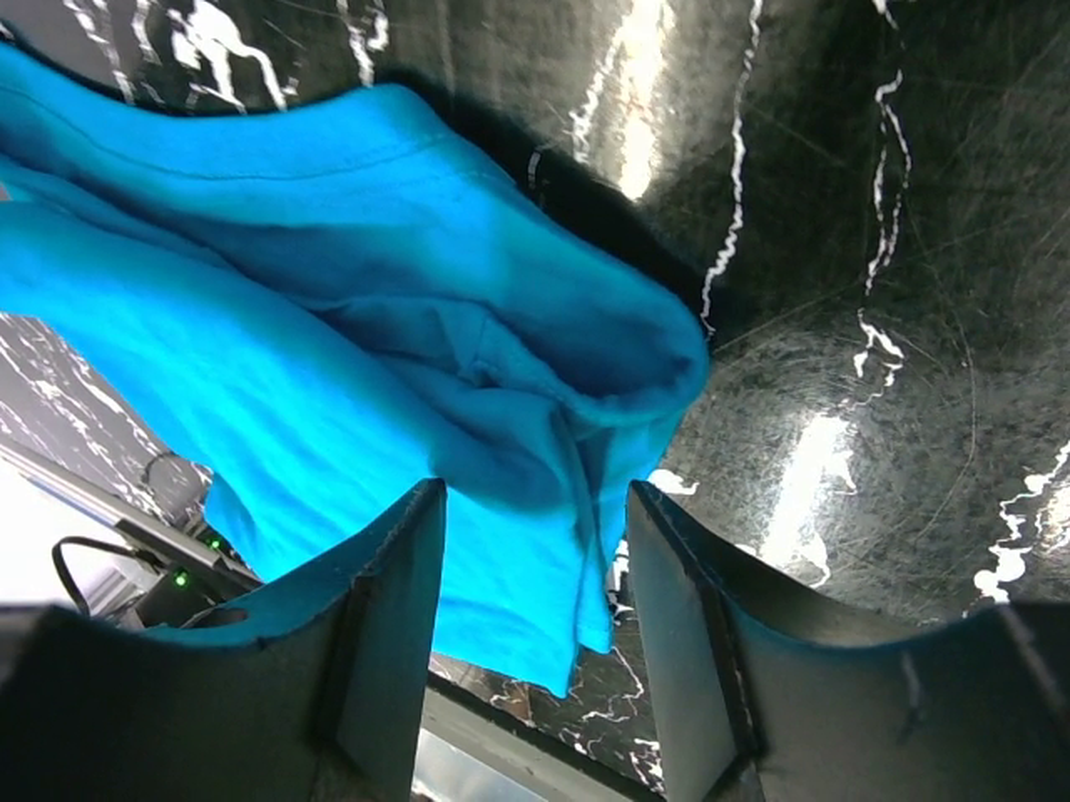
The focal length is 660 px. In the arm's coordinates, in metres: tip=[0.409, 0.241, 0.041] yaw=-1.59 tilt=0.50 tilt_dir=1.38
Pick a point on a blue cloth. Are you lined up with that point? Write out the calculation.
Blue cloth: pixel (331, 304)
Going straight down, the gripper lands at: (554, 463)
Gap right in the image ≈ -0.070 m
Gap up in the image ≈ 0.017 m
Image right, in the arm's axes = (cos(yaw), sin(yaw)) = (cos(-1.59), sin(-1.59)) = (-0.019, -1.000)
Image up, in the arm's axes = (-sin(yaw), cos(yaw)) = (1.000, -0.019)
Move = gap right × image right + gap up × image up = -0.070 × (-0.019, -1.000) + 0.017 × (1.000, -0.019) = (0.018, 0.070) m
Target = tip + move = (0.409, 0.241) + (0.018, 0.070) = (0.427, 0.311) m
Length of the move = √(0.018² + 0.070²) = 0.072 m
Lined up (within 0.02 m)? 0.072 ≥ 0.02, so no
